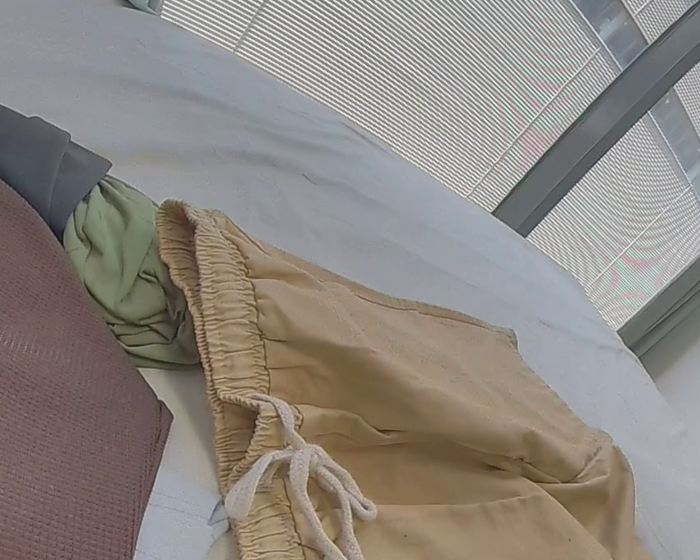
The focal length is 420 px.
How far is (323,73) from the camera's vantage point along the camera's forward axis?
1.214m

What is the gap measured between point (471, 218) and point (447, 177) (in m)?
0.412

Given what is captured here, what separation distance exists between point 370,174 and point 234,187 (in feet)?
1.359

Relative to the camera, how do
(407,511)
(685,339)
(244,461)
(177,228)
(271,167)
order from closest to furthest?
(244,461)
(407,511)
(177,228)
(271,167)
(685,339)

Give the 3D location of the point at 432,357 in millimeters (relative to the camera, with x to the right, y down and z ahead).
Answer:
(74, 70, 383)

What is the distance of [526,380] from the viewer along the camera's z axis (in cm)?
48.8

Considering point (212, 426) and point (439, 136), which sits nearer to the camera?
point (212, 426)

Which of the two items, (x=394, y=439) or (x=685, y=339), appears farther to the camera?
(x=685, y=339)

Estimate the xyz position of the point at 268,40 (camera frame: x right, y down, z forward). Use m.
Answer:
(-0.239, -0.631, 1.132)

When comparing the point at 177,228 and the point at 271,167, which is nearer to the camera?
the point at 177,228

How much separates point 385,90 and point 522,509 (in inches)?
48.99

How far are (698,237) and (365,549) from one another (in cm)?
226.4

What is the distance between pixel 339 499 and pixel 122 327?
0.504 feet

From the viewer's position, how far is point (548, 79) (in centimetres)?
129.8

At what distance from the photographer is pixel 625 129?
1.272m

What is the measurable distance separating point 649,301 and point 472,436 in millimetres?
2030

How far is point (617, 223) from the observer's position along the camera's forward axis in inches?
62.34

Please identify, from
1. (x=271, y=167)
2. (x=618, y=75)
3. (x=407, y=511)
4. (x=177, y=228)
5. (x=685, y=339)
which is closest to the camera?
(x=407, y=511)

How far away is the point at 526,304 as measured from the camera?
79.2 centimetres

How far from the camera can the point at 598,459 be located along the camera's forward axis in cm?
35.5

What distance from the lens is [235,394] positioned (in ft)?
0.703

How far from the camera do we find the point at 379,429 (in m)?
0.247

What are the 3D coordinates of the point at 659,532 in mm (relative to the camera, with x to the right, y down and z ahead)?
(378, 307, 366)
